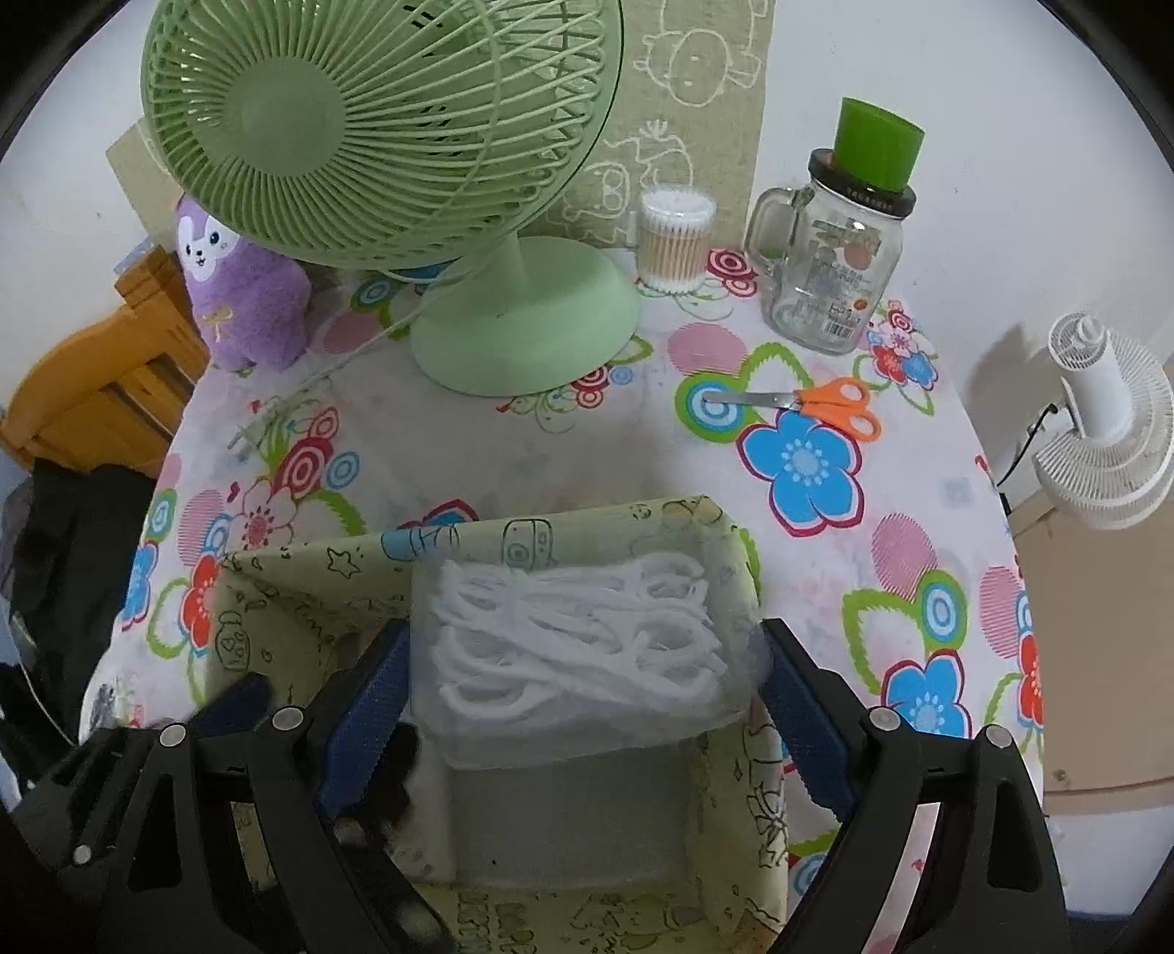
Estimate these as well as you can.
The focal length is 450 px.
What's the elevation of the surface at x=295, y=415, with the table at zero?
0.0 cm
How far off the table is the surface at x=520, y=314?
2.3 cm
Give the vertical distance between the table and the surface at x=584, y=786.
1.6 cm
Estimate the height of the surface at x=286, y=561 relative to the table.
9.6 cm
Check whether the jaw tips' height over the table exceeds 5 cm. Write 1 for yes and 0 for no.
1
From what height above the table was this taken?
22.3 cm
